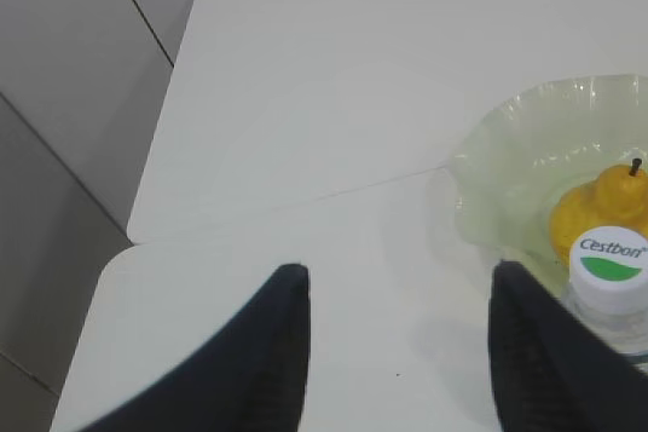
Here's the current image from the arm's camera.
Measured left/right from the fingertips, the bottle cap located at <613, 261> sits 8 centimeters right.
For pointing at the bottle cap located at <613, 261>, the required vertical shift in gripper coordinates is down.
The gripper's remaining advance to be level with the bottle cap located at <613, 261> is 10 centimeters.
